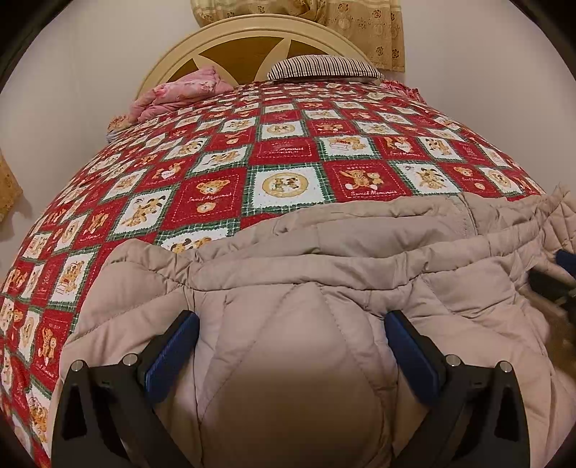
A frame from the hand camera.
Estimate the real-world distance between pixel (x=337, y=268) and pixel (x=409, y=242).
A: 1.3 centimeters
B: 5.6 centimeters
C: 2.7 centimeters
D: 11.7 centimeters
B
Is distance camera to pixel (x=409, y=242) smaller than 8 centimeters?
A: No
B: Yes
A
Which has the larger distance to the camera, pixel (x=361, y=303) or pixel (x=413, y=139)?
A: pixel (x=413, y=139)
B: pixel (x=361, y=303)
A
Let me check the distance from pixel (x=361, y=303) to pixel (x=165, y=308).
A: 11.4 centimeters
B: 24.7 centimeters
A
